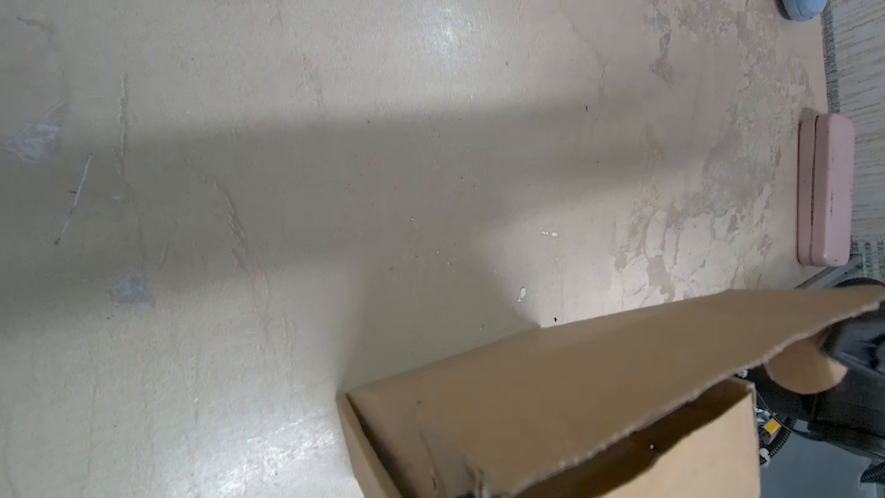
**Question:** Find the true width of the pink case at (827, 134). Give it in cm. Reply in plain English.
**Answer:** roughly 6.5 cm

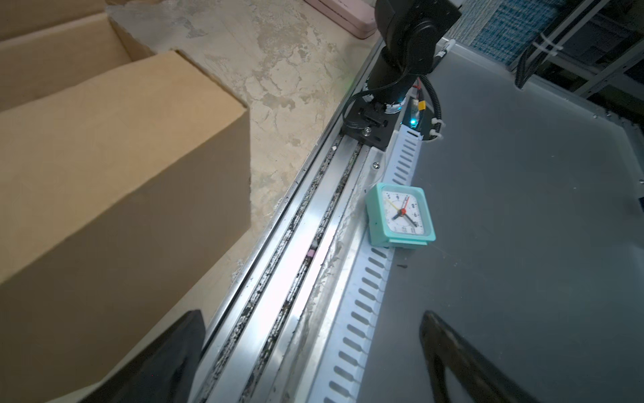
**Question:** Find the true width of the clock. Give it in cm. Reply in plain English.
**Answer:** roughly 6.6 cm

